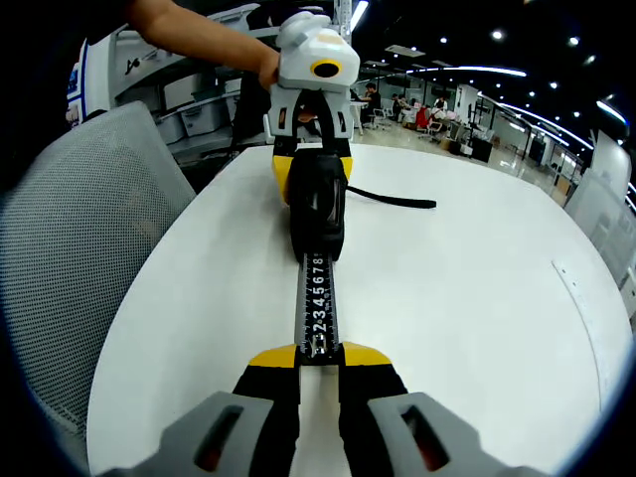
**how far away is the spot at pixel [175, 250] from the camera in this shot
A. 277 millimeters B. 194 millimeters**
B.

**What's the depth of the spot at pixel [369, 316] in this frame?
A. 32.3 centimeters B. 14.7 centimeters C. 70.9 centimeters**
B.

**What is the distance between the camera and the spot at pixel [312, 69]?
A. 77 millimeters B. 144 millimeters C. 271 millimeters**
B.

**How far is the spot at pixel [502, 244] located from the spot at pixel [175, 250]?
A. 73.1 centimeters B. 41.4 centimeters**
B.

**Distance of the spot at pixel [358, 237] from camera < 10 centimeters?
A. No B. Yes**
A.

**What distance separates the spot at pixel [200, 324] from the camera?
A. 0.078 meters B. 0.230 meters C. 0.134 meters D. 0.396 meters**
C.

